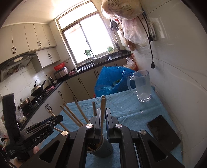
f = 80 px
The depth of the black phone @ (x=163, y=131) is 7.6 in.
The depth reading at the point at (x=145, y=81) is 12.6 in.
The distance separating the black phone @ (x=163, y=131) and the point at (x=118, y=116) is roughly 8.9 in.
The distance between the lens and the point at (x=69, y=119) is 18.8 in.
